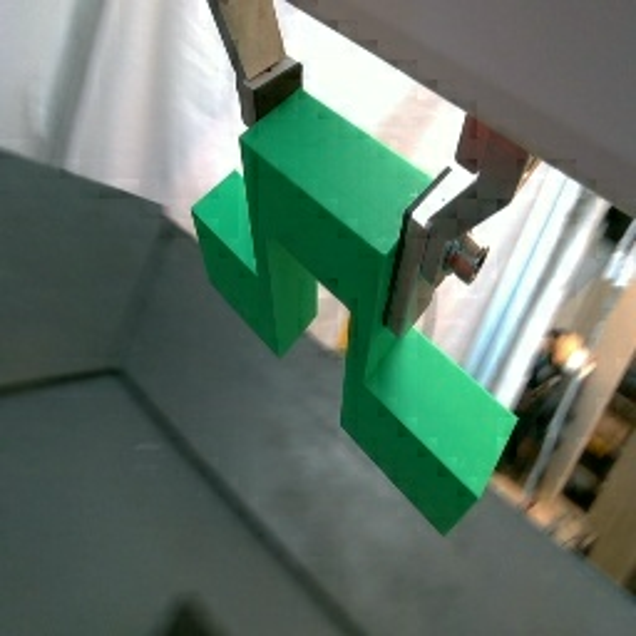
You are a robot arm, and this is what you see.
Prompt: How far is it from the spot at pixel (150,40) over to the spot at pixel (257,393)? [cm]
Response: 58.0 cm

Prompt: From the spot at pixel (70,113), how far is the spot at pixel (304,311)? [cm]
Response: 92.8 cm

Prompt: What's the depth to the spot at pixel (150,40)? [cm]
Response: 74.6 cm

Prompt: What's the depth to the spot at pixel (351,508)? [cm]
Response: 46.1 cm

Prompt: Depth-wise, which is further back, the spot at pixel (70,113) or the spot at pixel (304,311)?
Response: The spot at pixel (70,113)

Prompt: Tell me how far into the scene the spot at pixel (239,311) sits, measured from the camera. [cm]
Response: 19.9 cm

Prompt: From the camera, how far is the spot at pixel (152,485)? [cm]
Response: 42.2 cm

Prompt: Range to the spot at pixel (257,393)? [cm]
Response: 52.4 cm

